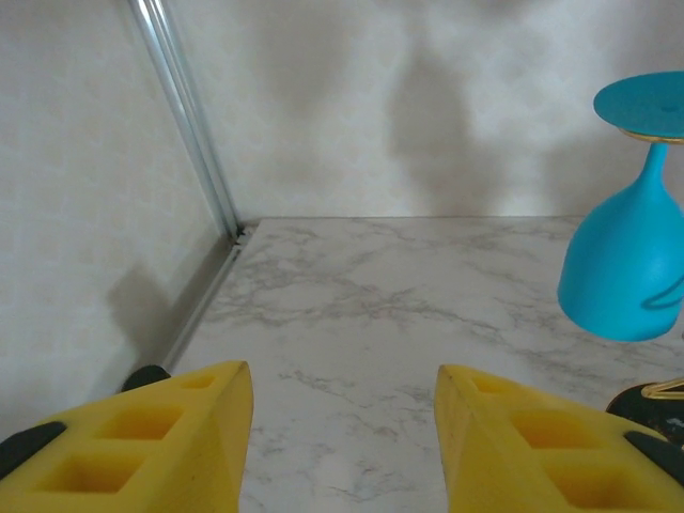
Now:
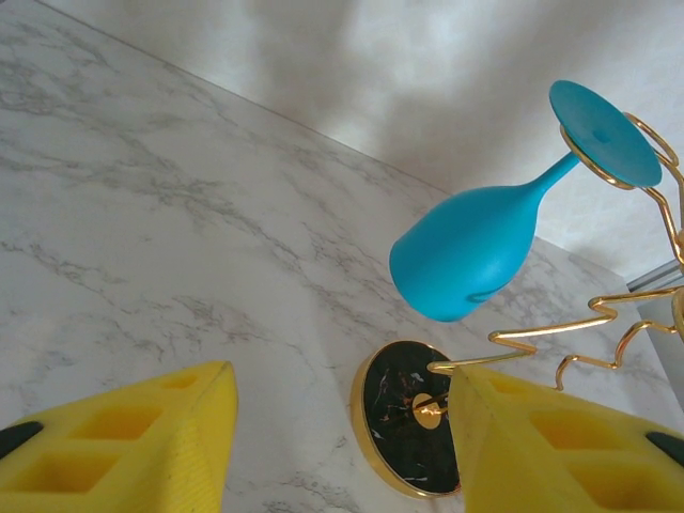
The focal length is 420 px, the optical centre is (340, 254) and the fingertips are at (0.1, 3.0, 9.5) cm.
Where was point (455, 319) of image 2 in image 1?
[654, 334]
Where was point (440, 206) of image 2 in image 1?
[576, 232]
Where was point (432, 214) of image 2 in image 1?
[573, 244]
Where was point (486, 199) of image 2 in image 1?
[609, 208]
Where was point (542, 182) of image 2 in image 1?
[648, 172]
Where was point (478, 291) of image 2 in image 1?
[651, 294]
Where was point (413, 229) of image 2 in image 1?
[563, 262]
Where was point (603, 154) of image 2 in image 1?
[671, 122]
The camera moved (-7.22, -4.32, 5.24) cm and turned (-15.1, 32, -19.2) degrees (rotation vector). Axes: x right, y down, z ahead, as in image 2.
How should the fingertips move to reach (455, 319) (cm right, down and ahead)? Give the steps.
Same point in image 1: (654, 334)
Lens distortion: small
Without the rotation = (654, 334) rotated by (15.1, -32, 19.2) degrees = (357, 260)
Parallax in x = 357 - 455 = -98 px
Pixels from centre = 357 - 340 = 17 px
Depth = (focal length * move right - pixels from centre * move ahead) / parallax = (420 * (-7.22) - 17 * 5.24) / (-98) = (-3032.4 - 89.08) / (-98) = -3121.48 / (-98) = 31.9 cm
Right of the camera = (x - centre x) * depth / focal length = (455 - 340) * 31.9 / 420 = 8.7 cm
Down from the camera = (y - centre y) * depth / focal length = (319 - 254) * 31.9 / 420 = 4.9 cm
Offset = (right, down, depth) - fingertips = (8.7, 4.9, 31.9) - (0.1, 3.0, 9.5) = (8.6, 1.9, 22.4) cm
Between the fingers? no
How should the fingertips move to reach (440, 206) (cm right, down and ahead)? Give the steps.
Same point in image 1: (576, 232)
Lens distortion: small
Without the rotation = (576, 232) rotated by (15.1, -32, 19.2) degrees = (339, 162)
Parallax in x = 339 - 440 = -101 px
Pixels from centre = 339 - 340 = -1 px
Depth = (focal length * move right - pixels from centre * move ahead) / parallax = (420 * (-7.22) - (-1) * 5.24) / (-101) = (-3032.4 - (-5.24)) / (-101) = -3027.16 / (-101) = 30.0 cm
Right of the camera = (x - centre x) * depth / focal length = (440 - 340) * 30.0 / 420 = 7.1 cm
Down from the camera = (y - centre y) * depth / focal length = (206 - 254) * 30.0 / 420 = -3.4 cm
Offset = (right, down, depth) - fingertips = (7.1, -3.4, 30.0) - (0.1, 3.0, 9.5) = (7.0, -6.4, 20.5) cm
Between the fingers? no
